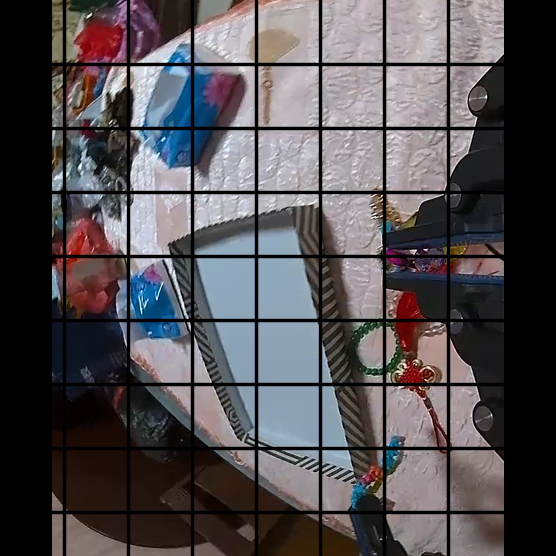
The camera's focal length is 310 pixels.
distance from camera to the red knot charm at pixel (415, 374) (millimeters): 260
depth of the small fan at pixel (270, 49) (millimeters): 255
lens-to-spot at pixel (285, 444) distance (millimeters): 428
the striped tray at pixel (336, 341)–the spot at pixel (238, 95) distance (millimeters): 281
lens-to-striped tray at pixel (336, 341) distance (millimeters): 290
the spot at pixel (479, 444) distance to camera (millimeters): 232
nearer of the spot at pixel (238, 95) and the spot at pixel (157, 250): spot at pixel (238, 95)
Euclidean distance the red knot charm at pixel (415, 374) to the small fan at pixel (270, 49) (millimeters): 350
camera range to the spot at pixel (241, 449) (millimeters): 558
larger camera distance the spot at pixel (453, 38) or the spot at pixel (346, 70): spot at pixel (346, 70)
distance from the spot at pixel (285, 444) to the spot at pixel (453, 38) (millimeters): 525
